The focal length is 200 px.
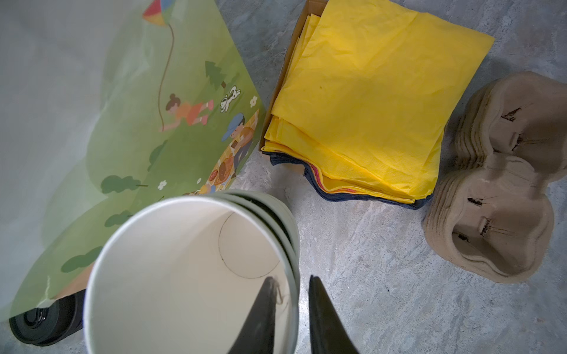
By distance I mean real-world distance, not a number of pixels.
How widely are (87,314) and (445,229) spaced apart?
0.283 metres

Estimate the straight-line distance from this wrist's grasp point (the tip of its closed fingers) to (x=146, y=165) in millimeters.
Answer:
125

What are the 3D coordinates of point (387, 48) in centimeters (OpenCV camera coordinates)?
(12.8, -15.5, 26.0)

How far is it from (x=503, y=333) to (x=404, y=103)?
0.328m

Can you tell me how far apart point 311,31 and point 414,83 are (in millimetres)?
149

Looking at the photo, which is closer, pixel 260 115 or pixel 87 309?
pixel 87 309

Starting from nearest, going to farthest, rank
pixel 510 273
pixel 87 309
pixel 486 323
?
pixel 87 309
pixel 510 273
pixel 486 323

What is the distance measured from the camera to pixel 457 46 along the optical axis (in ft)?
0.784

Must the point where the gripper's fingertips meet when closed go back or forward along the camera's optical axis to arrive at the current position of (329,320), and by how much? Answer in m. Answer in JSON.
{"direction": "back", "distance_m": 0.028}

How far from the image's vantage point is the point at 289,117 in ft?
0.841

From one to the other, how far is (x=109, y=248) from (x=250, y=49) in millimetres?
325

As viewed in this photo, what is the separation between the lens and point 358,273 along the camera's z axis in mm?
290

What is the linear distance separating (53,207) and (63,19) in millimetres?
84

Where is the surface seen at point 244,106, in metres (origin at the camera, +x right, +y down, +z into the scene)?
(-0.047, -0.069, 0.212)

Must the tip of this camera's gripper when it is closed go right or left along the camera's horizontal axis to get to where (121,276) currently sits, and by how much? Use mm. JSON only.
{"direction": "left", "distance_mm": 77}

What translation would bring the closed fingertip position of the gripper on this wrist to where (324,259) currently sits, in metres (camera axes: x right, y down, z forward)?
(0.053, 0.066, 0.198)

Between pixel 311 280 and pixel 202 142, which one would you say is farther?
pixel 202 142

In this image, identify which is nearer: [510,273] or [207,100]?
[207,100]

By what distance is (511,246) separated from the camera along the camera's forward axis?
22.6cm

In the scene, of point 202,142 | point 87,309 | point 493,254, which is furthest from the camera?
point 493,254

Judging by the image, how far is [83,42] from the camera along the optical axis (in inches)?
3.03

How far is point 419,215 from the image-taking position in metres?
0.291

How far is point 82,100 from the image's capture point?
8.7 cm

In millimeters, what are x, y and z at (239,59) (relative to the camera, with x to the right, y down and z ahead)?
(-41, -90, 166)

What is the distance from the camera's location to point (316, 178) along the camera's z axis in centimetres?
24.8

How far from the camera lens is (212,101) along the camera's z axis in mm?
164

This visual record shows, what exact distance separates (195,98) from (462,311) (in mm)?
412
